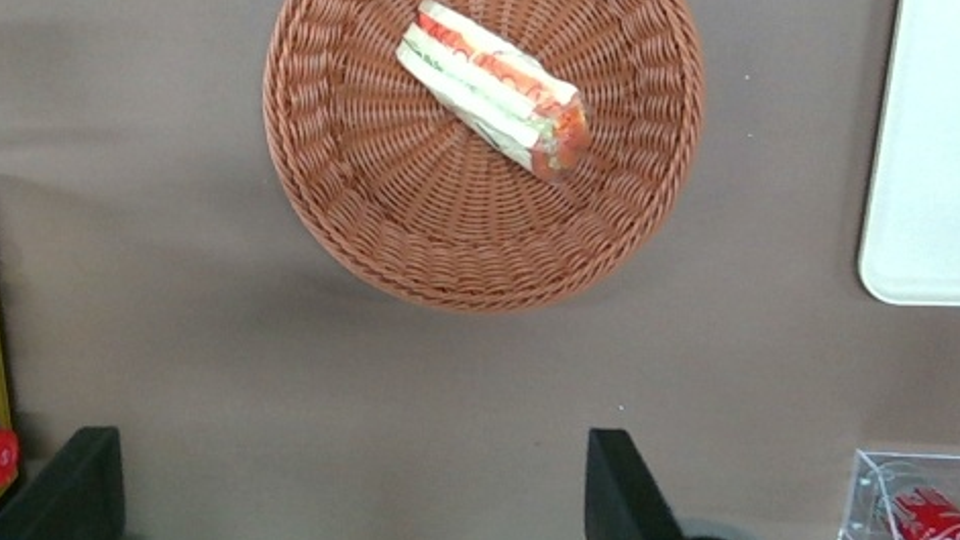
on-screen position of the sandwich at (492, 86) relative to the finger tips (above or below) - above
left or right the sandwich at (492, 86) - right
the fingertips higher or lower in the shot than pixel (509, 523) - higher
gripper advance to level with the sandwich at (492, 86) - 33.1 cm
